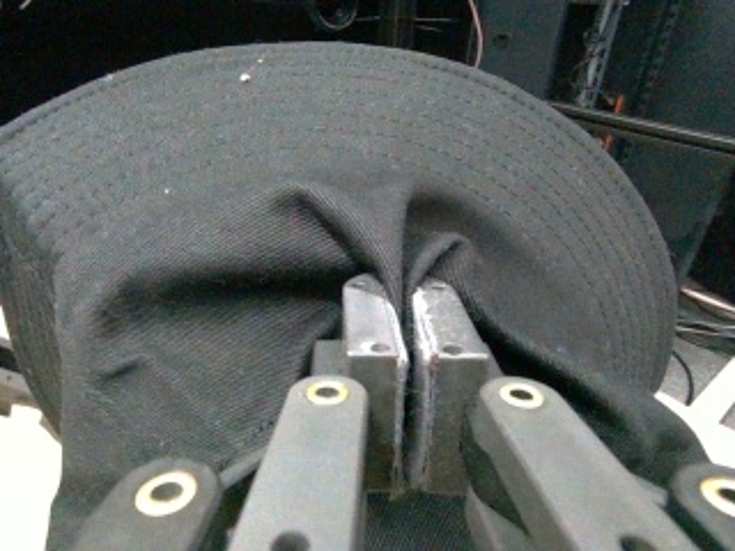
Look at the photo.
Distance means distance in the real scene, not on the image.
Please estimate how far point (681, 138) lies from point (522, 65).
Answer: ~18.6 inches
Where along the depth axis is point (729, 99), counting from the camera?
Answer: 53.7 inches or so.
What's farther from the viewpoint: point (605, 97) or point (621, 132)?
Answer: Point (605, 97), I'd say.
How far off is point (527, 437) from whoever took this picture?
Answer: That's 2.4 inches.
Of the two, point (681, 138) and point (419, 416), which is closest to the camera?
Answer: That would be point (419, 416).
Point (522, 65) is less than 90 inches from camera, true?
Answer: yes
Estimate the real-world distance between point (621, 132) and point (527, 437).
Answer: roughly 47.5 inches
